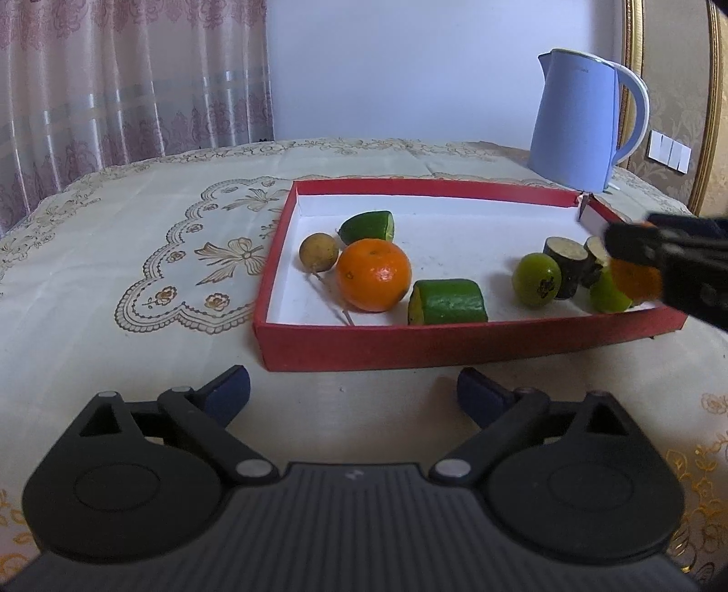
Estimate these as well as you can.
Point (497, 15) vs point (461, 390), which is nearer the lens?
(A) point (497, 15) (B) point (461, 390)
(B) point (461, 390)
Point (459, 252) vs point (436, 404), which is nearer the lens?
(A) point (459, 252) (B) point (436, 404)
(B) point (436, 404)
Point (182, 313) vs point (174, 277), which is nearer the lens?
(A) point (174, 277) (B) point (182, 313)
(B) point (182, 313)
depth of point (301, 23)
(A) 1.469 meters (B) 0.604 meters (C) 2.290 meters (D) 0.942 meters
(D) 0.942 meters
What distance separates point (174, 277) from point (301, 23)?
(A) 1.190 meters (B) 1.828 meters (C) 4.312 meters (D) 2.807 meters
(A) 1.190 meters
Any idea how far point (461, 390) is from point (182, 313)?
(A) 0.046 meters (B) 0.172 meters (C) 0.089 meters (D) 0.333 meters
(B) 0.172 meters
